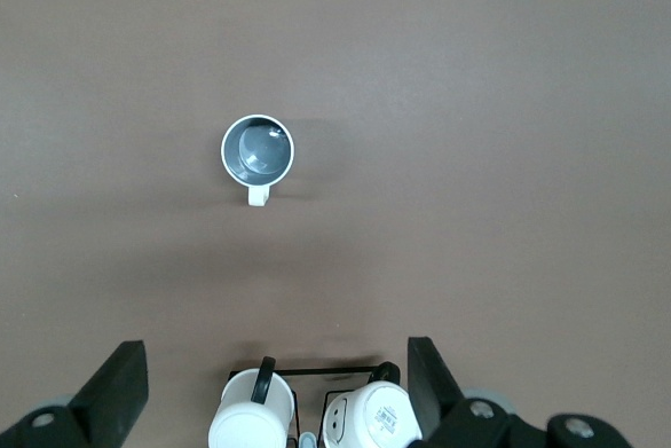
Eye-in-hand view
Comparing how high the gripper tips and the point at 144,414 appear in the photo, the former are higher.
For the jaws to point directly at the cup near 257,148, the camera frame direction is up.
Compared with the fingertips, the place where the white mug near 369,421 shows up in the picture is lower.
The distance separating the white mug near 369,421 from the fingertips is 36.9 cm.
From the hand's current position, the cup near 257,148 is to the left.
